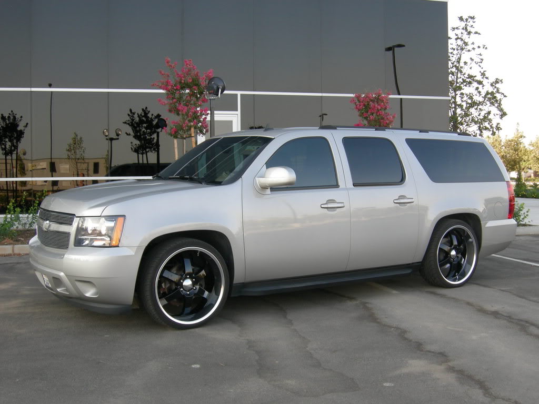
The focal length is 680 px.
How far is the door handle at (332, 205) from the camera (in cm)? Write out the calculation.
Edge pixels: (320, 205), (344, 204)
True span: about 23.1 cm
Apparent span = sqrt((344 - 320)^2 + (205 - 204)^2) = 24 px
Depth = focal length * true span / apparent span = 680 * 23.1 / 24 = 654.5 cm
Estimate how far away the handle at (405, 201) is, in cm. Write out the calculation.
Edge pixels: (393, 201), (414, 199)
True span: about 21.8 cm
Apparent span = sqrt((414 - 393)^2 + (201 - 199)^2) = 21 px
Depth = focal length * true span / apparent span = 680 * 21.8 / 21 = 705.9 cm
